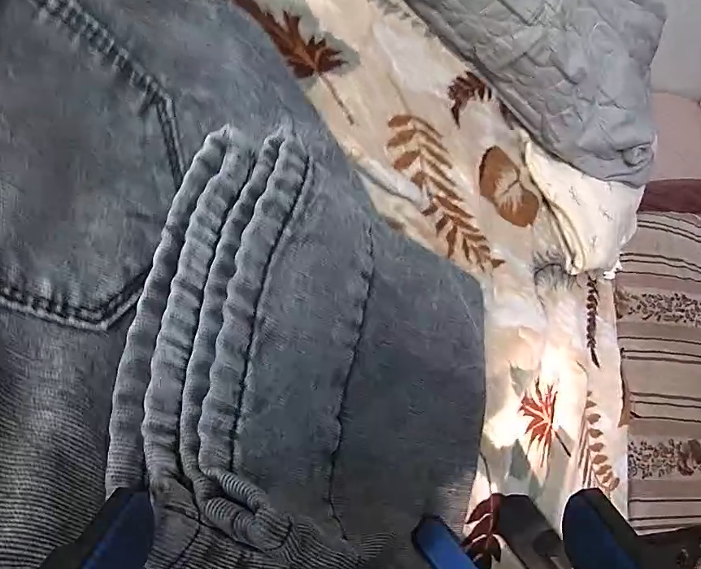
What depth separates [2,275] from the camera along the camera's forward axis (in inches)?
4.42

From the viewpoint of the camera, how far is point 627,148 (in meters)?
0.591

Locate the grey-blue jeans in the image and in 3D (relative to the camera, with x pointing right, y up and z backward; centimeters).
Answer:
(47, 248), at (-8.9, 1.3, -12.8)

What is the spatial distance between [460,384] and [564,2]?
19.38 inches

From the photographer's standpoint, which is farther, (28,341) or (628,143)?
(628,143)

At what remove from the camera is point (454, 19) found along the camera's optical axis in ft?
1.627

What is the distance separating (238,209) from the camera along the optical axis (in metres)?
0.183

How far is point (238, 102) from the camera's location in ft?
0.687

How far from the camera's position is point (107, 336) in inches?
5.52

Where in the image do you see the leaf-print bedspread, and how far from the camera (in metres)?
(437,61), 0.506 metres

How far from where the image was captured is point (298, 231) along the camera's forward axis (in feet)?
0.657

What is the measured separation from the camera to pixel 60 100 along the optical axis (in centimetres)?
13.9

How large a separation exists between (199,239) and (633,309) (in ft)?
2.543

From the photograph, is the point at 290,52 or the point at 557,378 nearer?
the point at 290,52

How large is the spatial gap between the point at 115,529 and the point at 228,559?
62 mm

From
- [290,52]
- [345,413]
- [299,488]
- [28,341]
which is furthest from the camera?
[290,52]

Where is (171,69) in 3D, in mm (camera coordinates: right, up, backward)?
(-72, 90, -184)

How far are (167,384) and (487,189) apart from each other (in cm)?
40.4

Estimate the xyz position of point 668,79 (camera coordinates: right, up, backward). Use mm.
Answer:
(756, 527, -961)
